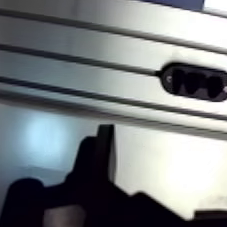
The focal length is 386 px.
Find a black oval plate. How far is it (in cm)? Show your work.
Position in the image: (197, 82)
Endpoints: (192, 97), (198, 64)
Size in the image = √((198 - 192)² + (97 - 64)²) = 34 px
Physical size ≈ 4.4 cm
Depth = focal length · physical size / size in the image = 386 · 4.4 / 34 = 50.0 cm
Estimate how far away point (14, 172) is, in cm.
58.3
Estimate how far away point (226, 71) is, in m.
0.523
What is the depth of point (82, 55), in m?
0.513
